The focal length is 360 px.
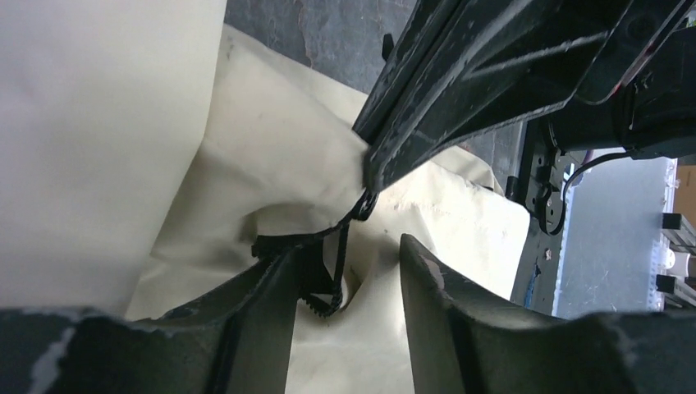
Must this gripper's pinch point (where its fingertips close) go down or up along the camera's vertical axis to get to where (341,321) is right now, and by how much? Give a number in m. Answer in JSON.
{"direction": "down", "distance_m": 0.037}

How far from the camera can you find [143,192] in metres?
0.075

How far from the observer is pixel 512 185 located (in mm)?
328

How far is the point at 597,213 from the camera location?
1.471ft

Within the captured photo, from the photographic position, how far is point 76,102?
0.201 ft

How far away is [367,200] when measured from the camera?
102 mm

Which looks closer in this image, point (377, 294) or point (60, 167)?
point (60, 167)

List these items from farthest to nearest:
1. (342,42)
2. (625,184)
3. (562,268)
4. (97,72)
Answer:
(625,184)
(562,268)
(342,42)
(97,72)

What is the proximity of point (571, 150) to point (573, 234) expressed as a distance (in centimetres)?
11.3

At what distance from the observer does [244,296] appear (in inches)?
3.27

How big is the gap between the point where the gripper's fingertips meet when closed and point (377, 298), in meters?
0.031

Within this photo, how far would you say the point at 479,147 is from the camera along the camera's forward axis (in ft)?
0.967

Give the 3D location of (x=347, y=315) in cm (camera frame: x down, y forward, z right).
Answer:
(5.3, 16.0, -0.3)

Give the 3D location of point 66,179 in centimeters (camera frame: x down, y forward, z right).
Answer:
(-0.3, 6.4, -5.3)

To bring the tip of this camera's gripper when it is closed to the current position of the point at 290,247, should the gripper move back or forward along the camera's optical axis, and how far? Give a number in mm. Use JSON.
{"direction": "back", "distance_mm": 29}

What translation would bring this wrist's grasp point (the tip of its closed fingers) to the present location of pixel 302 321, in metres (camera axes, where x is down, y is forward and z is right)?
(0.037, 0.010, -0.021)

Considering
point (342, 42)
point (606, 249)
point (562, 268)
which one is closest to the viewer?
point (342, 42)

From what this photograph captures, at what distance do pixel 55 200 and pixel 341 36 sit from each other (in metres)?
0.179

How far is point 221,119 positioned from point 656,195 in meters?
0.774

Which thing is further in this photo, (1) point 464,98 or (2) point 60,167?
(1) point 464,98

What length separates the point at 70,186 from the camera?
65mm

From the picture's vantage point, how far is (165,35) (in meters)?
0.069

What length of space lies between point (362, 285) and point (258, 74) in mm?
104

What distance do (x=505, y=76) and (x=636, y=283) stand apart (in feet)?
2.020

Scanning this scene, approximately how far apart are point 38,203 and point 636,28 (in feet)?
0.485

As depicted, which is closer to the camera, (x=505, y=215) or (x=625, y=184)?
(x=505, y=215)

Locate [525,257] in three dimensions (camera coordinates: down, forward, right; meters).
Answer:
(0.056, 0.333, 0.162)
